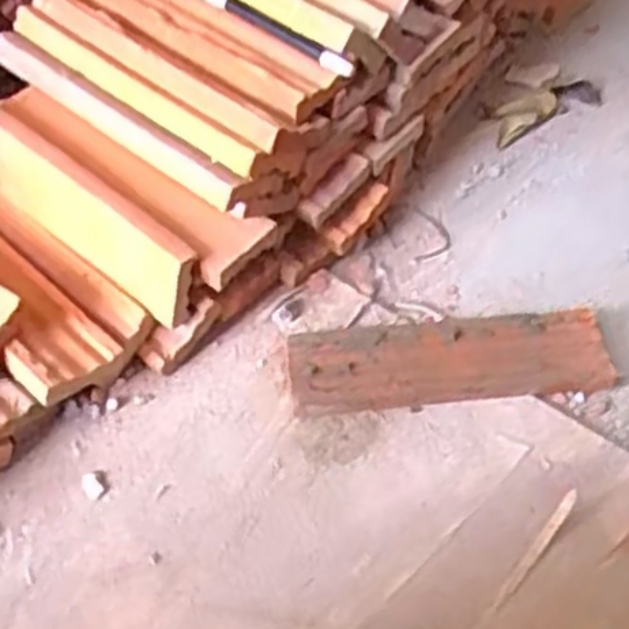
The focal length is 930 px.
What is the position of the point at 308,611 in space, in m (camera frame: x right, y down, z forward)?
(-0.004, 0.176, 0.548)

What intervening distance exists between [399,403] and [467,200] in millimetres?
219

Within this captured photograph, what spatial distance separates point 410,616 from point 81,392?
0.840 ft

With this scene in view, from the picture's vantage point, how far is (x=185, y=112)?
0.630 metres

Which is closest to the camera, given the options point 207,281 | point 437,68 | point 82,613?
point 82,613

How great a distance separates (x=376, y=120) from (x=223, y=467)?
0.888ft

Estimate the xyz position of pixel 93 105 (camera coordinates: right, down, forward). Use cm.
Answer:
(-14.8, -14.0, 62.2)

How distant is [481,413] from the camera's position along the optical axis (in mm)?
632

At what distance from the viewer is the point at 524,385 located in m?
0.644

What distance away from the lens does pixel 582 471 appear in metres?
0.610

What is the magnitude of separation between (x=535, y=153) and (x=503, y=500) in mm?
337

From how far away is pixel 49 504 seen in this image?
1.916 ft

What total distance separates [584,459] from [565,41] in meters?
0.457

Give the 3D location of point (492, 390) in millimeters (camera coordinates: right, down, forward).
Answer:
(121, 52, 640)

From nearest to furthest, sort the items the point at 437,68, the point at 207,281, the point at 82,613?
the point at 82,613
the point at 207,281
the point at 437,68

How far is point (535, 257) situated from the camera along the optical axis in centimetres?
73.2

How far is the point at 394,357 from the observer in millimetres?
636

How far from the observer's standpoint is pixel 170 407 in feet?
2.060

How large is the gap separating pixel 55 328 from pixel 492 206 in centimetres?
36.5

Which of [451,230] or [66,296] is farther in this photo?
[451,230]

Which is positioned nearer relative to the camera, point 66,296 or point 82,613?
point 82,613

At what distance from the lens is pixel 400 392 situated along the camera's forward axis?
0.629 metres
